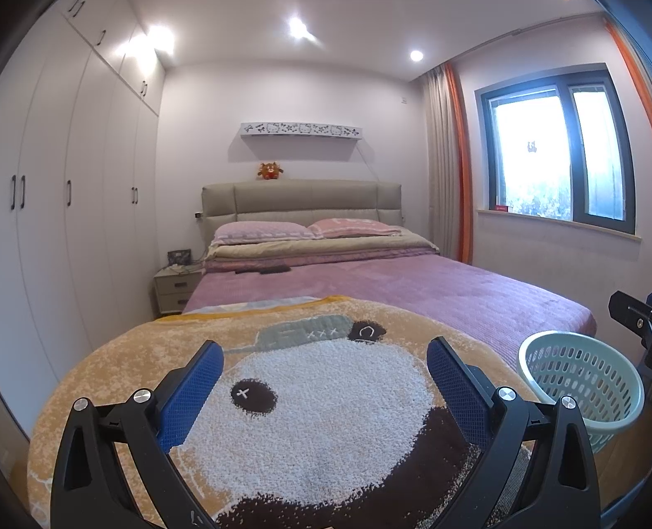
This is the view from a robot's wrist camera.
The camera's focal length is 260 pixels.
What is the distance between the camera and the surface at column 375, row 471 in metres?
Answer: Estimated at 0.14 m.
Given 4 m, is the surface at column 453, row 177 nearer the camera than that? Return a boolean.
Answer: True
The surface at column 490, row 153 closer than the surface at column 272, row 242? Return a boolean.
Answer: False
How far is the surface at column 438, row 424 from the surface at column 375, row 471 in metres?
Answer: About 0.07 m apart.
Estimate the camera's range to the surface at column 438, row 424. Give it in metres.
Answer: Somewhere near 0.18 m.
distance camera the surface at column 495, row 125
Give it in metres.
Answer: 1.76 m, roughly.
